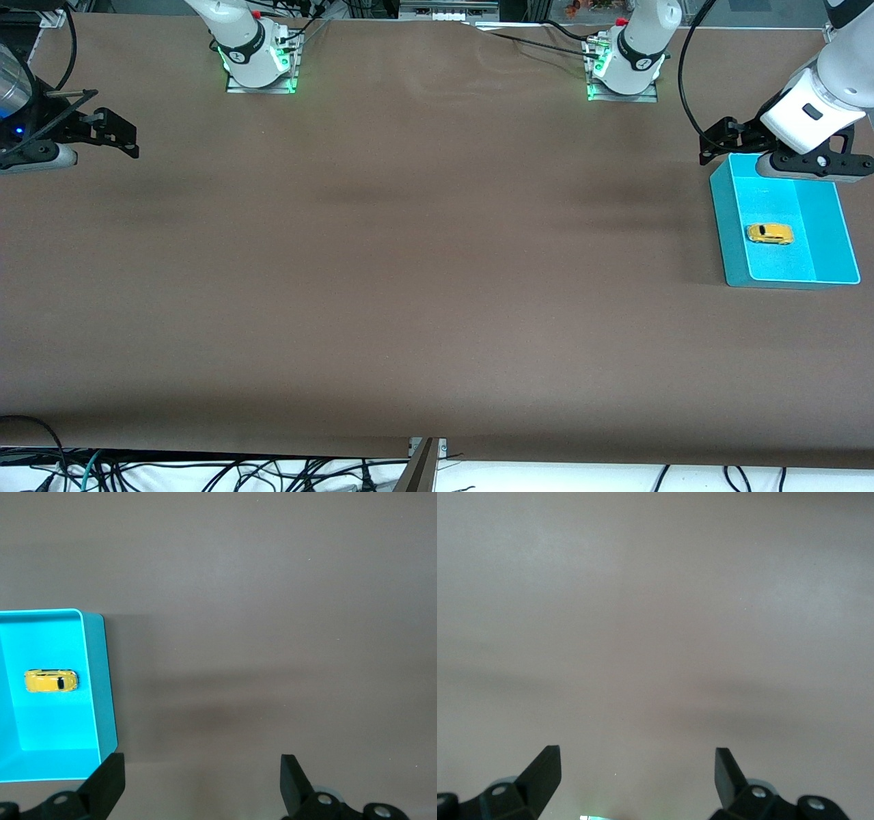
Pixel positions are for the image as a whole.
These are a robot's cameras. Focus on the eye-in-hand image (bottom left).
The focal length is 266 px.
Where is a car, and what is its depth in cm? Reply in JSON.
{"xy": [50, 682], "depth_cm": 53.7}
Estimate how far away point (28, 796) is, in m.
0.63
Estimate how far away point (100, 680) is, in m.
0.52
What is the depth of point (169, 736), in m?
0.60
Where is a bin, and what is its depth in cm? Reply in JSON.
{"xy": [96, 690], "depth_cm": 49.7}
